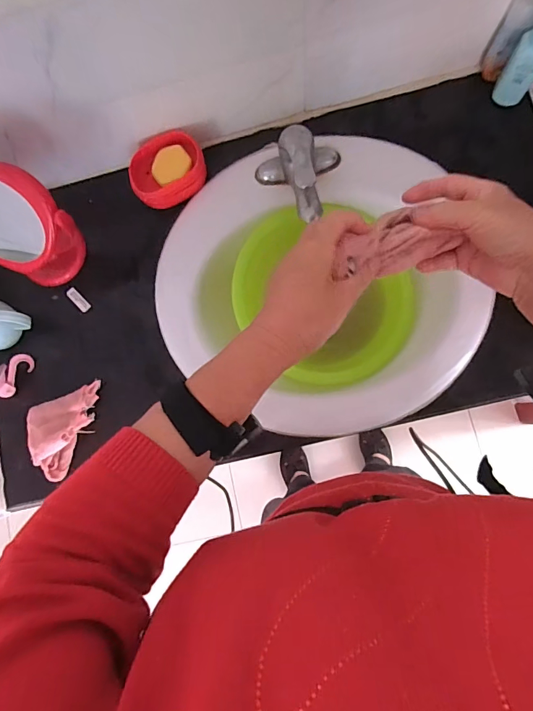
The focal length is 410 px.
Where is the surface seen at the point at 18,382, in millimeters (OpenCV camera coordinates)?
(-382, 41, 631)

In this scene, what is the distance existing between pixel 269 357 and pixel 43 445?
0.426 m

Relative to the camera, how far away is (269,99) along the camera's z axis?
59.7cm

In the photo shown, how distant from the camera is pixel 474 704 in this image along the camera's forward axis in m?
0.153

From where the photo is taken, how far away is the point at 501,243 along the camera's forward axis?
13.18 inches

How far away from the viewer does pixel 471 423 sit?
1.311m

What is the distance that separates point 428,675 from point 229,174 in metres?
0.639

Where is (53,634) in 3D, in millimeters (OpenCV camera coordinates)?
(-106, 140, 205)

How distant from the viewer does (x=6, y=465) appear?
24.88 inches

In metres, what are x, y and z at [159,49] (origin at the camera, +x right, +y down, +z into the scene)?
(-0.129, -0.371, 0.498)

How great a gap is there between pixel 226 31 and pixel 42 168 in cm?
32.6

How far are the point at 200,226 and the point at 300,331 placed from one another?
1.194 feet

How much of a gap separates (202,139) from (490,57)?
0.442 metres

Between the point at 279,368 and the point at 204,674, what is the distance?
0.644ft

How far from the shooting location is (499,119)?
2.089 ft

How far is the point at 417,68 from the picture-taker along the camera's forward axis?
61.3 cm

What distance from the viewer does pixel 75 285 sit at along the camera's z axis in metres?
0.663

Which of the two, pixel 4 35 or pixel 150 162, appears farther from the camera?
pixel 150 162

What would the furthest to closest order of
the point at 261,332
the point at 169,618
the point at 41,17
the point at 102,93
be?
the point at 102,93 > the point at 41,17 > the point at 261,332 > the point at 169,618

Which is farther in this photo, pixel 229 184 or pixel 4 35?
pixel 229 184

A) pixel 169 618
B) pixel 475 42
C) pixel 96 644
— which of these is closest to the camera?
pixel 96 644

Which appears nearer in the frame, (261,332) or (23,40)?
(261,332)

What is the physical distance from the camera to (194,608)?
0.232m
